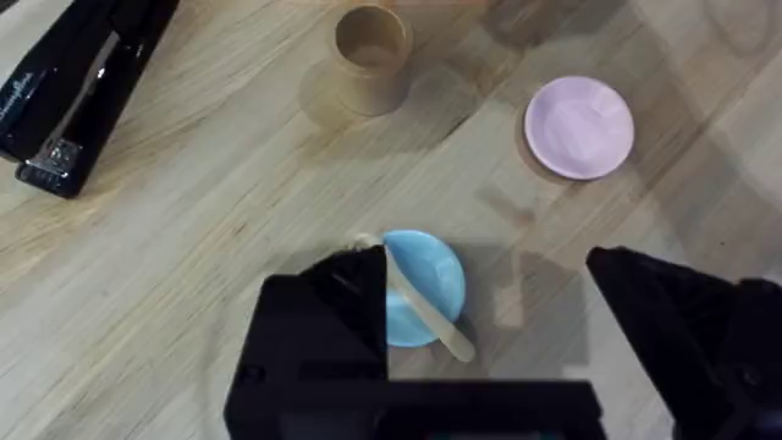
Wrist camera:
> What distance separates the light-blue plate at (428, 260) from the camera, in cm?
30.9 centimeters
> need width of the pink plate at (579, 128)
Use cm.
7.9 centimeters
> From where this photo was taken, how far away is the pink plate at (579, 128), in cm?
33.2 centimeters
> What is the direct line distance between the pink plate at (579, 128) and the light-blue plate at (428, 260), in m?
0.152 meters
